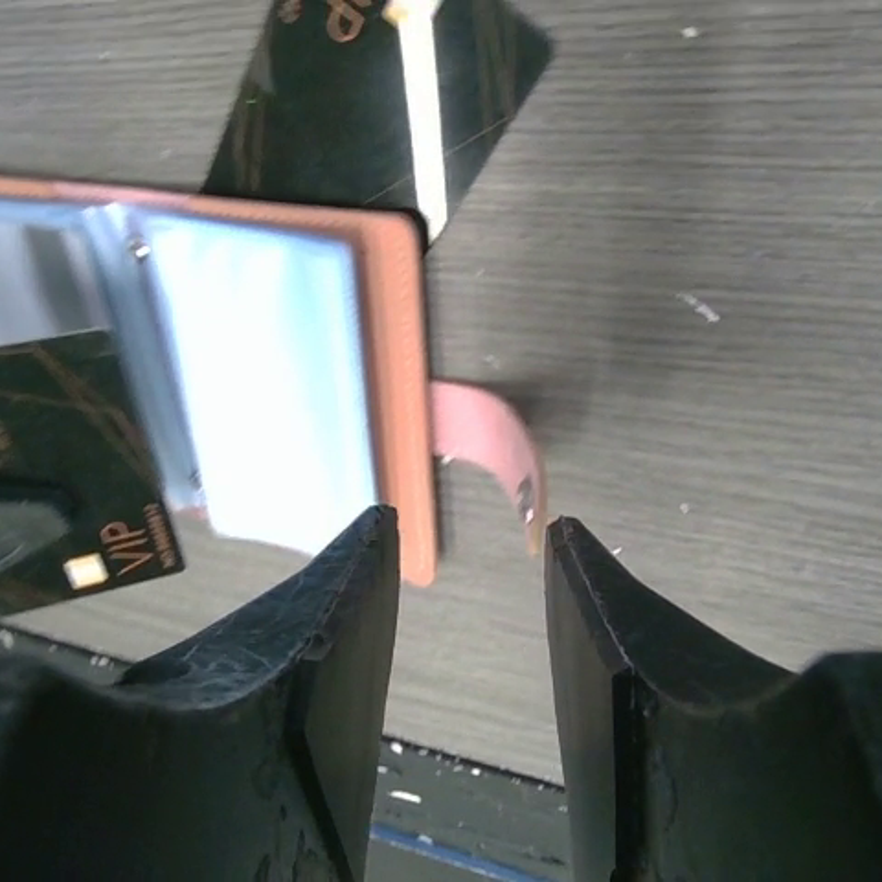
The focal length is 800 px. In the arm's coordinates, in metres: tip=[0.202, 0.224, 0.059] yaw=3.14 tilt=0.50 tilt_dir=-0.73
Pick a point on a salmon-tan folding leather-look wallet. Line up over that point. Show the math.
Salmon-tan folding leather-look wallet: pixel (250, 294)
Going straight down, the gripper lands at: (553, 411)
Error right in the image ≈ -0.074 m
Error up in the image ≈ 0.022 m
Image right, in the arm's axes = (cos(yaw), sin(yaw)) = (cos(3.14), sin(3.14)) = (-1.000, 0.002)
Image up, in the arm's axes = (-sin(yaw), cos(yaw)) = (-0.002, -1.000)
Move = error right × image right + error up × image up = -0.074 × (-1.000, 0.002) + 0.022 × (-0.002, -1.000) = (0.074, -0.022) m
Target = tip + move = (0.202, 0.224) + (0.074, -0.022) = (0.276, 0.202) m
Length of the move = √(0.074² + (-0.022)²) = 0.077 m
Lined up before the move (within 0.02 m)? 0.077 ≥ 0.02, so no
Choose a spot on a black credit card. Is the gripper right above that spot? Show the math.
Black credit card: pixel (13, 412)
Going straight down, the gripper lands at: (553, 411)
Error right in the image ≈ -0.123 m
Error up in the image ≈ -0.002 m
Image right, in the arm's axes = (cos(yaw), sin(yaw)) = (cos(3.14), sin(3.14)) = (-1.000, 0.002)
Image up, in the arm's axes = (-sin(yaw), cos(yaw)) = (-0.002, -1.000)
Move = error right × image right + error up × image up = -0.123 × (-1.000, 0.002) + (-0.002) × (-0.002, -1.000) = (0.123, 0.002) m
Target = tip + move = (0.202, 0.224) + (0.123, 0.002) = (0.325, 0.226) m
Length of the move = √(0.123² + 0.002²) = 0.123 m
Lined up (within 0.02 m)? 0.123 ≥ 0.02, so no
